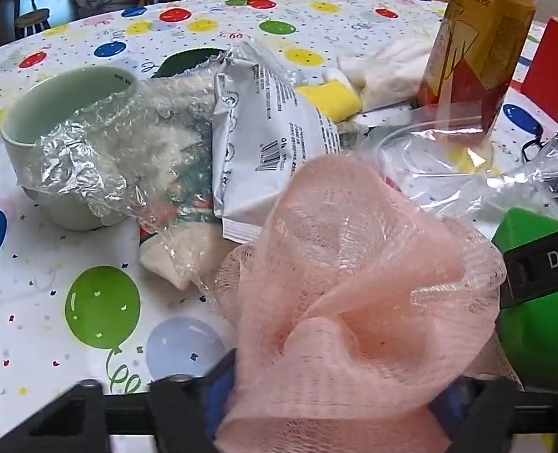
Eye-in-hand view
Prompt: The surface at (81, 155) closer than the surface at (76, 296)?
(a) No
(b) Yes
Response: b

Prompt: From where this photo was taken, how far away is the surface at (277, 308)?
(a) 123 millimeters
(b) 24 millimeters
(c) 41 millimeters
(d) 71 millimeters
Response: a

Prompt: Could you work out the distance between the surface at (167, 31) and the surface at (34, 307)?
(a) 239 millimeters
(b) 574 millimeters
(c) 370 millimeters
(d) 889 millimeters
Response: c

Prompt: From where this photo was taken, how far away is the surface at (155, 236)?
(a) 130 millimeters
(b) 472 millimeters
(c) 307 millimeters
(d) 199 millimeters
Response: d

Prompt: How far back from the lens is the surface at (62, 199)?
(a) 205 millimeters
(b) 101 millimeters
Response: a

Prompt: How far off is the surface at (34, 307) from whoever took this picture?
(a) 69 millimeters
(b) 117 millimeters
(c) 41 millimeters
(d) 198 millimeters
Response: d

